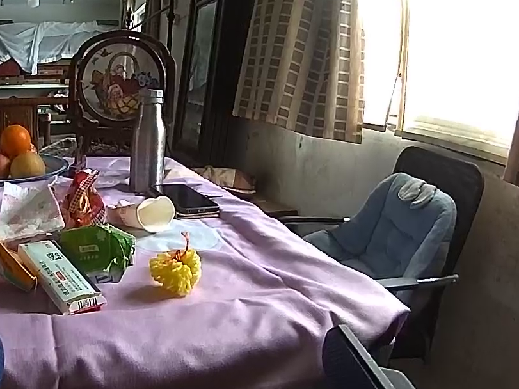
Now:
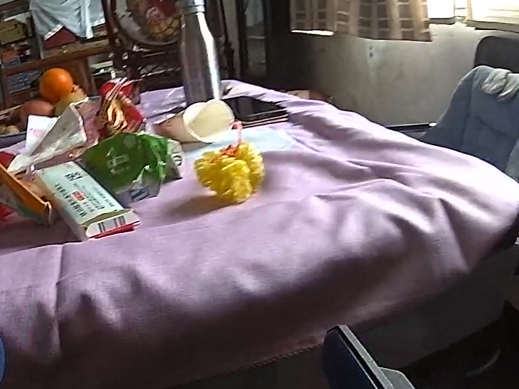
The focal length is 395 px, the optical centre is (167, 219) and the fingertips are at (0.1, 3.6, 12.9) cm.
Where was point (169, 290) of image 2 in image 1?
[139, 361]
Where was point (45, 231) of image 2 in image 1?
[25, 296]
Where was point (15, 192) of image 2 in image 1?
[6, 263]
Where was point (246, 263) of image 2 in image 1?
[190, 348]
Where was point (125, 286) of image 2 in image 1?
[108, 356]
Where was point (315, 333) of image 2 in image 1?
out of view
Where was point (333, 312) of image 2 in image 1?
[245, 384]
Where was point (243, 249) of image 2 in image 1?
[187, 337]
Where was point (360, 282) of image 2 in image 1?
[266, 365]
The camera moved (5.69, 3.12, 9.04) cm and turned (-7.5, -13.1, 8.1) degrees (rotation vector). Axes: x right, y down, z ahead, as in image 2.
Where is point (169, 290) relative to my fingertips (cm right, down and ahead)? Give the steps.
In image 1: (139, 361)
Lens distortion: small
With the camera's turn undone = (139, 361) rotated by (7.5, 13.1, -8.1) degrees = (245, 303)
Shift in x = 245 - 169 = 76 px
Pixels from centre = 245 - 167 = 78 px
Depth = (focal length * move right - pixels from centre * move ahead) / shift = (395 * 5.69 - 78 * 9.04) / 76 = (2247.55 - 705.12) / 76 = 1542.43 / 76 = 20.3 cm
Right of the camera = (x - centre x) * depth / focal length = (169 - 167) * 20.3 / 395 = 0.1 cm
Down from the camera = (y - centre y) * depth / focal length = (290 - 219) * 20.3 / 395 = 3.6 cm
From the fingertips = (right, down, depth) - fingertips = (0.1, 3.6, 20.3) - (0.1, 3.6, 12.9) = (0.0, 0.0, 7.4) cm
Between the fingers? no
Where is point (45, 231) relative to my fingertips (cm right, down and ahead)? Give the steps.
In image 1: (25, 296)
Lens distortion: small
With the camera's turn undone = (25, 296) rotated by (7.5, 13.1, -8.1) degrees = (130, 253)
Shift in x = 130 - 45 = 85 px
Pixels from centre = 130 - 167 = -37 px
Depth = (focal length * move right - pixels from centre * move ahead) / shift = (395 * 5.69 - (-37) * 9.04) / 85 = (2247.55 - (-334.48)) / 85 = 2582.03 / 85 = 30.4 cm
Right of the camera ≈ -9.7 cm
Down from the camera ≈ 1.0 cm
From the fingertips = (right, down, depth) - fingertips = (-9.7, 1.0, 30.4) - (0.1, 3.6, 12.9) = (-9.8, -2.6, 17.5) cm
Between the fingers? no
